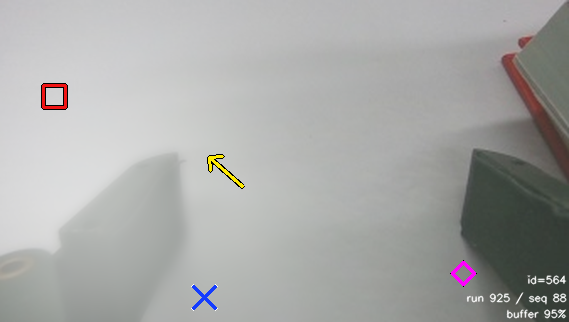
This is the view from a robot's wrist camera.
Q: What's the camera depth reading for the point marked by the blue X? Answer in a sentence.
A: From where the picture was taken, the point marked by the blue X is about 9.6 cm away.
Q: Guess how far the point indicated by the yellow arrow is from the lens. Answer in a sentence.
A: From the lens, the point indicated by the yellow arrow is about 11.4 cm away.
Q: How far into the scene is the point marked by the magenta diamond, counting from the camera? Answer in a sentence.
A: In camera coordinates, the point marked by the magenta diamond has a depth of 9.5 cm.
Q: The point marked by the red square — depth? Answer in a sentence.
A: The distance between the lens and the point marked by the red square is 12.8 cm.
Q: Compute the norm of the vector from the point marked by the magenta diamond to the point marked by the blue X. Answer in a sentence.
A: A string stretched from the point marked by the magenta diamond to the point marked by the blue X would measure 6.7 cm.
